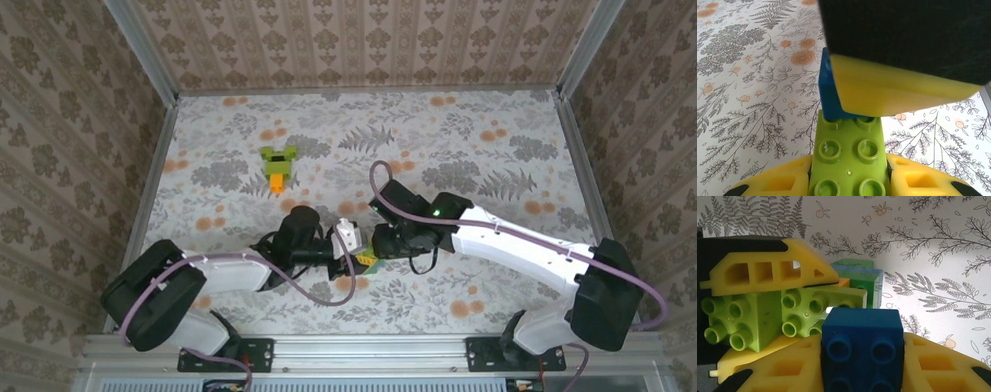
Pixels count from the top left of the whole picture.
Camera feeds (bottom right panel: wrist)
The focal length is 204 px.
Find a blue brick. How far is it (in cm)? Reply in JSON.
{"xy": [862, 340], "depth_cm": 7.7}
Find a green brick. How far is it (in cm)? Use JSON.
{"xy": [858, 277], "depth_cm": 14.1}
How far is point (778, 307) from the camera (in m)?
0.114
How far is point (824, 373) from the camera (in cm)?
7.9
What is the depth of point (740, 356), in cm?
10.0
